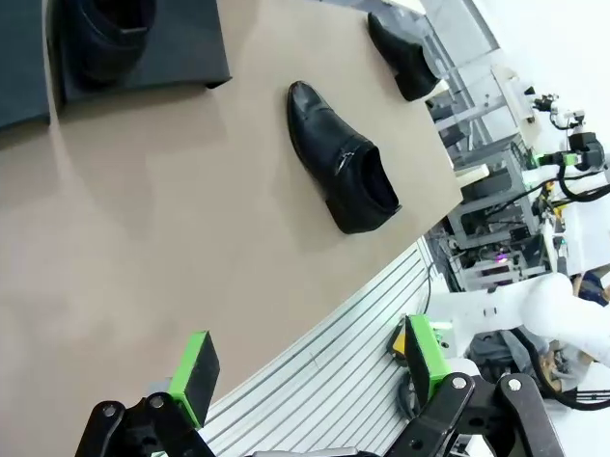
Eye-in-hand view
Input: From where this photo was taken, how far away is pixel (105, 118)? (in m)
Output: around 0.362 m
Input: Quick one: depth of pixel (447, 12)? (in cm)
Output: around 316.8 cm
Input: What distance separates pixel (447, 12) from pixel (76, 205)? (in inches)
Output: around 163.2 in
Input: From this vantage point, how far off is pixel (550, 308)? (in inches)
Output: around 24.3 in
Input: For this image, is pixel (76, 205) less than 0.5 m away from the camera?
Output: yes
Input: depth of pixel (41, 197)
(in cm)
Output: around 29.8 cm
